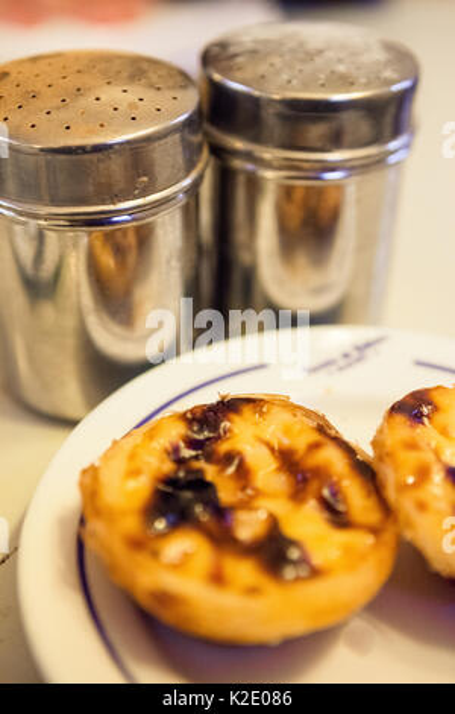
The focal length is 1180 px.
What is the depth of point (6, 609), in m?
0.29
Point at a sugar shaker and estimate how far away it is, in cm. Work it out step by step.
Position in the image: (305, 164)
Edges: (299, 307), (311, 25)
Size in the image = √((311 - 299)² + (307 - 25)²) = 282 px
True size ≈ 8.4 cm
Depth = focal length · true size / size in the image = 1180 · 8.4 / 282 = 35.1 cm
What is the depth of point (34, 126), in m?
0.31
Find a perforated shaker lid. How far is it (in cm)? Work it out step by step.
Position in the image: (308, 90)
Edges: (202, 84), (411, 96)
Size in the image = √((411 - 202)² + (96 - 84)²) = 209 px
True size ≈ 6.1 cm
Depth = focal length · true size / size in the image = 1180 · 6.1 / 209 = 34.4 cm
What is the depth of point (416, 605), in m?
0.28
